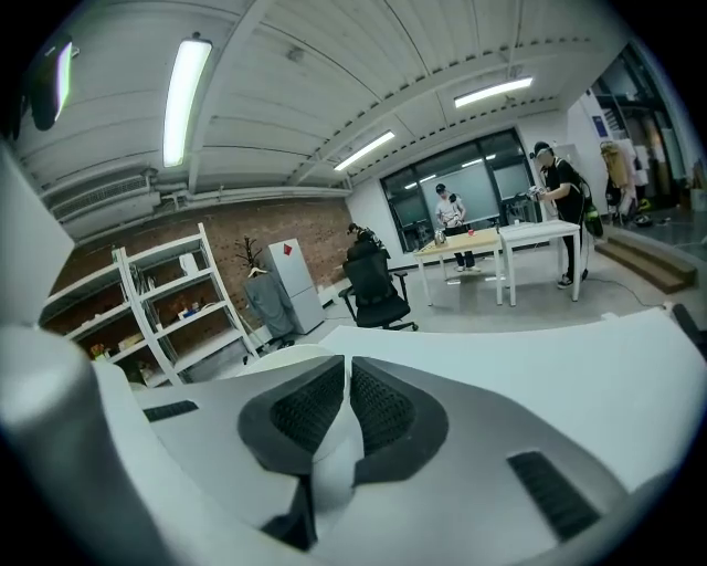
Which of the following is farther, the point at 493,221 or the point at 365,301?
the point at 493,221

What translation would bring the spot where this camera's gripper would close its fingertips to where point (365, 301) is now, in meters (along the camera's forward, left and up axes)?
(1.764, -0.164, -0.203)

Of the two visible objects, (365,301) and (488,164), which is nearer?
(365,301)

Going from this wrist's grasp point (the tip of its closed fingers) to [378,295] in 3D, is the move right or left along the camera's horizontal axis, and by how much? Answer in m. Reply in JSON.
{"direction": "right", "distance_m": 0.313}

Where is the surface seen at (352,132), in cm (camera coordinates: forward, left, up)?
(200.3, -2.7, 216.9)

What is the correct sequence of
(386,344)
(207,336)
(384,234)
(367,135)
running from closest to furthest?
(386,344)
(207,336)
(367,135)
(384,234)

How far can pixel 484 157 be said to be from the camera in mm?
2572

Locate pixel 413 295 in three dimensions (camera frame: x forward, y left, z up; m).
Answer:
(2.594, -1.011, -0.277)

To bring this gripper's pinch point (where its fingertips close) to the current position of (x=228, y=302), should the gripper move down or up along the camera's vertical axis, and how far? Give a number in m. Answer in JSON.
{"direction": "down", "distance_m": 0.228}

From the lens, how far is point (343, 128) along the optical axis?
6.716 feet

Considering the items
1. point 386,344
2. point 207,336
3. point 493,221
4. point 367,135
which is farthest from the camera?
point 493,221

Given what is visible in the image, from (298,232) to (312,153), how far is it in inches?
61.40

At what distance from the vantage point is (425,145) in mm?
2912

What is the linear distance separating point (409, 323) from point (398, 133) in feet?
10.914

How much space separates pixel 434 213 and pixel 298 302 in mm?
3632

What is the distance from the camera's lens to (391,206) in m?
4.146

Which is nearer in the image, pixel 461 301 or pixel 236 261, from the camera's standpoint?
pixel 461 301

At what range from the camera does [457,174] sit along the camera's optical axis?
3.039 metres

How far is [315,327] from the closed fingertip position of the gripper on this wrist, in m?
2.733

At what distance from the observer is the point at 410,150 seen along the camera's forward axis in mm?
3137

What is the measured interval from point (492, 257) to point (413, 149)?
2.886m

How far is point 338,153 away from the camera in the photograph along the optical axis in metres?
2.736

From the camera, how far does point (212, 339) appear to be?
1829 mm

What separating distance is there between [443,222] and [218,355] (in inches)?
173.19

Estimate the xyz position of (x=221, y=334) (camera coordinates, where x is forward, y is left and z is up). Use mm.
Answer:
(1949, 1833, -790)

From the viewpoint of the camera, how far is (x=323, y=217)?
3.886 metres

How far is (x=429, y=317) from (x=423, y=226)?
9.421 ft
